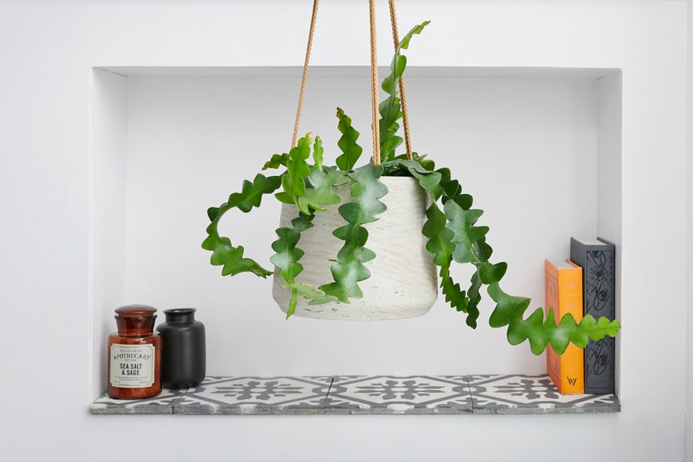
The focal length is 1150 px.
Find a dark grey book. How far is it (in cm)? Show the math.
Location: (598, 308)
Edges: (594, 240), (602, 393)
Size in pixels = √((602 - 594)² + (393 - 240)²) = 153 px
Physical size ≈ 21.1 cm
Depth = focal length · physical size / size in pixels = 1150 · 21.1 / 153 = 158.6 cm
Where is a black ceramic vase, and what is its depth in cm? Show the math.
Location: (181, 349)
Edges: (181, 308), (183, 387)
Size in pixels = √((183 - 181)² + (387 - 308)²) = 79 px
Physical size ≈ 11.2 cm
Depth = focal length · physical size / size in pixels = 1150 · 11.2 / 79 = 163.0 cm
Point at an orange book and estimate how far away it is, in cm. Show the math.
Location: (563, 305)
Edges: (562, 262), (569, 394)
Size in pixels = √((569 - 562)² + (394 - 262)²) = 132 px
Physical size ≈ 18.4 cm
Depth = focal length · physical size / size in pixels = 1150 · 18.4 / 132 = 160.3 cm
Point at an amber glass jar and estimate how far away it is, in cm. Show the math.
Location: (134, 354)
Edges: (132, 399), (136, 305)
Size in pixels = √((136 - 132)² + (399 - 305)²) = 94 px
Physical size ≈ 13.1 cm
Depth = focal length · physical size / size in pixels = 1150 · 13.1 / 94 = 160.3 cm
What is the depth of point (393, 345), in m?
1.71
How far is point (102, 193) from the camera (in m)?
1.62
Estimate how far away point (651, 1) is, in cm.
153.7
